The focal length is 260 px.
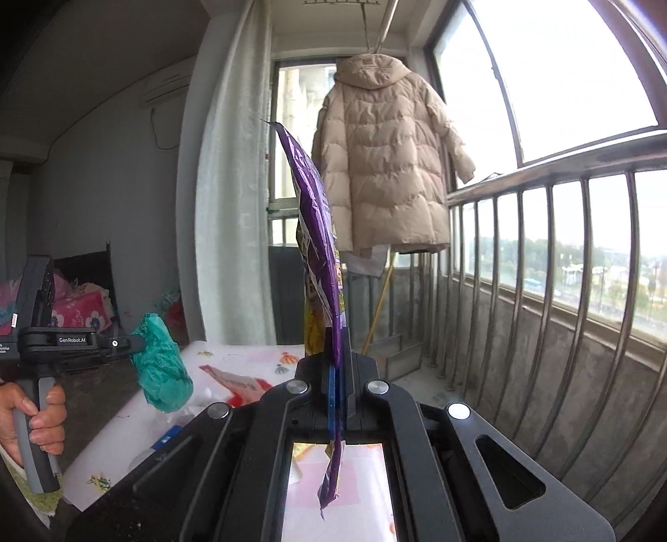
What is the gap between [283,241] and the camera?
1.730 metres

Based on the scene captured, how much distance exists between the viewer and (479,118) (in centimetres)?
100.1

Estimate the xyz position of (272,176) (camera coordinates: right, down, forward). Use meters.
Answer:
(-0.498, -0.711, 1.724)

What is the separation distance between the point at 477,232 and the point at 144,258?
2.319 meters

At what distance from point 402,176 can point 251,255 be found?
27.71 inches

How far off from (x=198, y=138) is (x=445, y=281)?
1.519 metres

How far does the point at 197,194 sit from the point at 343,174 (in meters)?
0.595

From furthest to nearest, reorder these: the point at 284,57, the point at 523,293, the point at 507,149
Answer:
the point at 284,57
the point at 507,149
the point at 523,293

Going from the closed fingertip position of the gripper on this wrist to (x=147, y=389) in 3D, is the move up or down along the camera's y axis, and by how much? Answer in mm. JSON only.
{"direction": "down", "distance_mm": 71}

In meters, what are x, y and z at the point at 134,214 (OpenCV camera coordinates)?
(-1.770, -0.518, 1.624)

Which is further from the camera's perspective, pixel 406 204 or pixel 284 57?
pixel 284 57

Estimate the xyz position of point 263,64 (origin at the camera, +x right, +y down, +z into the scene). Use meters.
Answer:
(-0.404, -1.103, 0.965)

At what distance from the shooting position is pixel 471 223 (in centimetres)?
104.6

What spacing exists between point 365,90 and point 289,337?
1.219 metres

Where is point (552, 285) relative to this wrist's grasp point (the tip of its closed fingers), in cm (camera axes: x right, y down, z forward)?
(58.7, -0.5, 40.6)

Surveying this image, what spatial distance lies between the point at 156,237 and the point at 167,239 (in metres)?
0.127

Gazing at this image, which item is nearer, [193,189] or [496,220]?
[496,220]

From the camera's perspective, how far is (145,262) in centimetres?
167.8

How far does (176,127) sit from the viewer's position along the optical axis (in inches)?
59.98

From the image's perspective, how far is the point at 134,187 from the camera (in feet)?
5.201

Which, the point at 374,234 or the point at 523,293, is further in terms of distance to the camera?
the point at 374,234

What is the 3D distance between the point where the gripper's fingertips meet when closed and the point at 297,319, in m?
1.112

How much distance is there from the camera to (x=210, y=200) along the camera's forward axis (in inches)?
37.07

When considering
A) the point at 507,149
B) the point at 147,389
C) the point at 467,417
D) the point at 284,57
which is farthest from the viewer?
the point at 284,57

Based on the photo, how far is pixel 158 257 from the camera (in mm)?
1675

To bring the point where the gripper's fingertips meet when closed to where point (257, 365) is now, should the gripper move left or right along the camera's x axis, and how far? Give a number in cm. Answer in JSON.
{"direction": "left", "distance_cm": 24.0}

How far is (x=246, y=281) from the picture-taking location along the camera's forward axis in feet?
3.495
